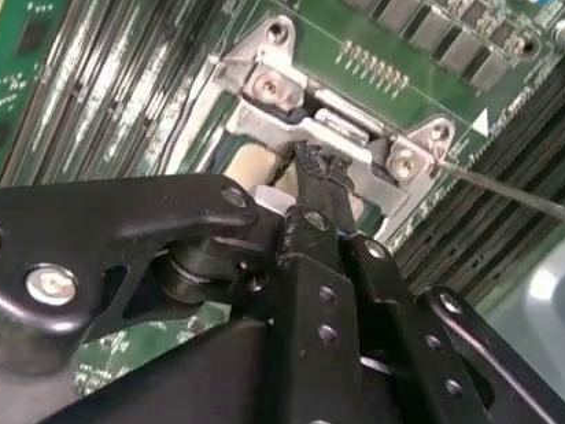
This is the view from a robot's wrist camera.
<question>Work out how far the point at (x=557, y=290) is from the camera's viewpoint. [cm] Return JSON.</question>
<answer>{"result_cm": 18.4}</answer>
<question>Estimate how far from the lens the point at (x=243, y=280) is. [cm] Return JSON.</question>
<answer>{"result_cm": 11.3}</answer>
<question>Give me the depth of the point at (x=187, y=218). [cm] Return JSON.</question>
<answer>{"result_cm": 9.8}</answer>
<question>How far from the camera would you say the point at (x=181, y=255) is (cm)? Return JSON.</question>
<answer>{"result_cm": 10.5}</answer>
<question>Does the point at (x=217, y=340) appear deeper in the image than the point at (x=354, y=61)? Return JSON.</question>
<answer>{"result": false}</answer>
<question>Judging from the image, how far is the point at (x=243, y=280) from the point at (x=217, y=340) (cm)? Return JSON.</question>
<answer>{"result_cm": 3.4}</answer>
